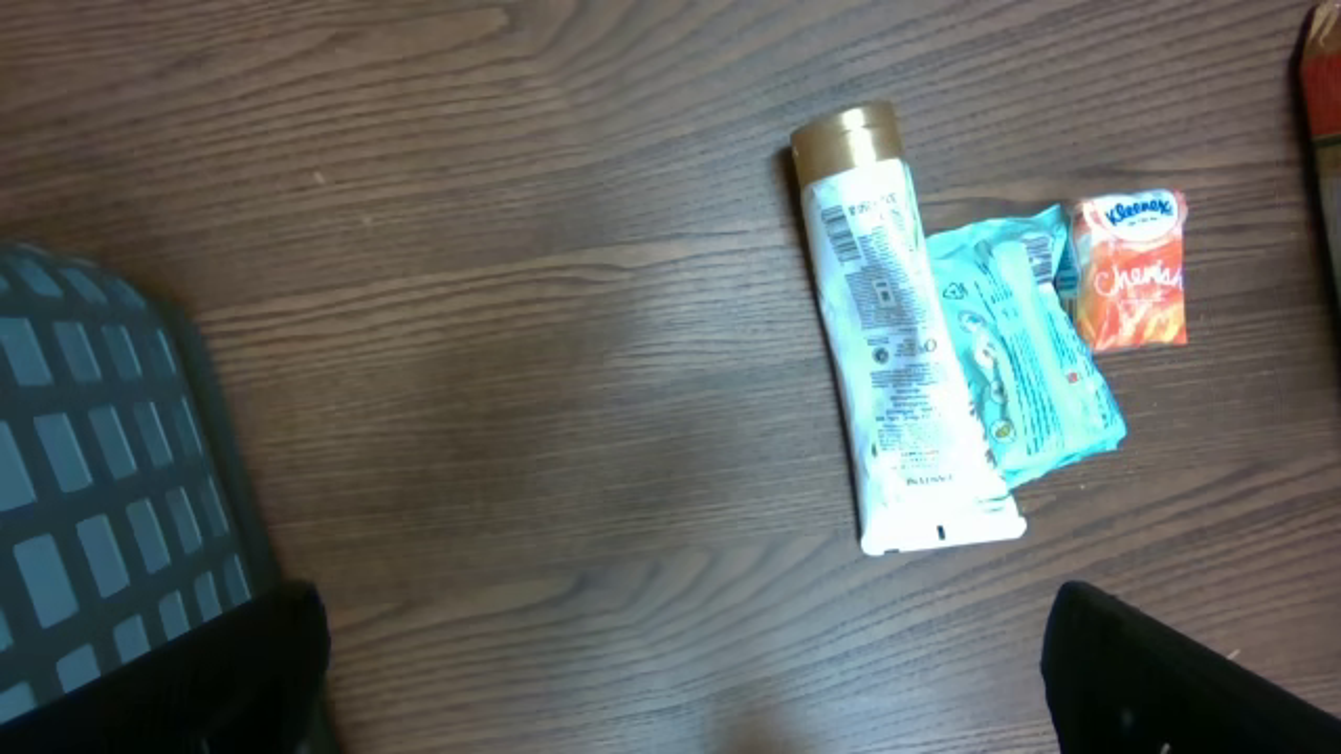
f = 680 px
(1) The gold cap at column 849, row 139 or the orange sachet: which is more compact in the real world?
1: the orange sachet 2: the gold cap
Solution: 2
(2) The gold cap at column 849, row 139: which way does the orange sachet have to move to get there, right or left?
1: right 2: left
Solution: 2
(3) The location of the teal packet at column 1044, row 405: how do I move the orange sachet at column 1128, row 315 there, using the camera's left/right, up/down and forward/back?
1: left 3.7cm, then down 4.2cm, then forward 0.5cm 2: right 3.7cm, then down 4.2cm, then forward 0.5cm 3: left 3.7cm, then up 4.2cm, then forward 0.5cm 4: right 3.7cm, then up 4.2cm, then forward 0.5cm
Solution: 1
